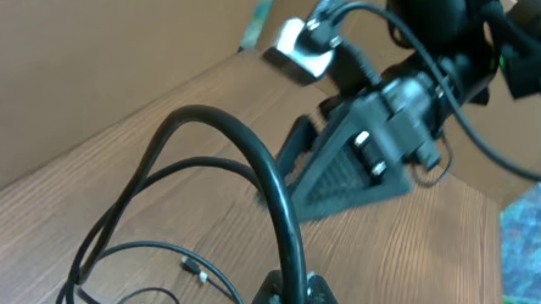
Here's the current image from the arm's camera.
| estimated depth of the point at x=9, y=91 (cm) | 49.4 |
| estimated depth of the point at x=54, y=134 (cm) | 60.8 |
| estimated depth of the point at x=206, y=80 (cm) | 93.0 |
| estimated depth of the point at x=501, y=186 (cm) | 98.9 |
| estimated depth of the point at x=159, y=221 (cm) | 62.4 |
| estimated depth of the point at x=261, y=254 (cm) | 64.5 |
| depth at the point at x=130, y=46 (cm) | 65.0 |
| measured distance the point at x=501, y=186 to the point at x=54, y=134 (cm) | 100.6 |
